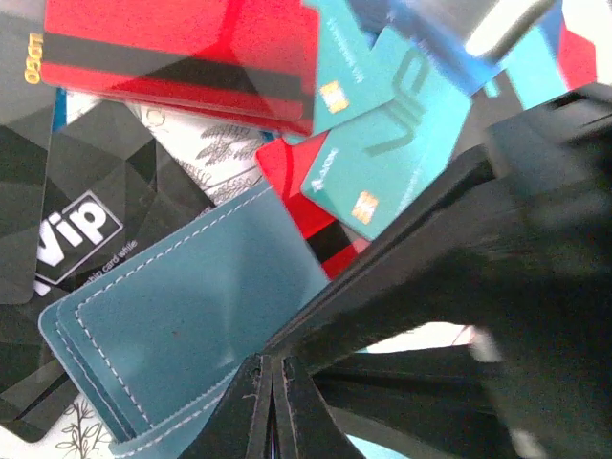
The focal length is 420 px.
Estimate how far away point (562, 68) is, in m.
0.223
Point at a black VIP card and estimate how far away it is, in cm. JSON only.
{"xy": [122, 195], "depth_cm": 12.8}
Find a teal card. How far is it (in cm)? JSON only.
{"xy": [384, 155], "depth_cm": 16.5}
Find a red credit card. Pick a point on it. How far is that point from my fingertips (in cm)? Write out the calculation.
Where the fingertips would meet: at (274, 378), depth ≈ 9.5 cm
Red credit card: at (218, 54), depth ≈ 14.3 cm
Ahead = object depth − fingertip depth = 14.3 − 9.5 = 4.8 cm
Right of the fingertips ≈ -1.9 cm
Down from the fingertips ≈ -9.4 cm
Straight-line distance = √(ahead² + right² + down²) = √(4.8² + (-1.9)² + (-9.4)²) = 10.7 cm
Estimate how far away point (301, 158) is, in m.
0.151
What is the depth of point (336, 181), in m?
0.155
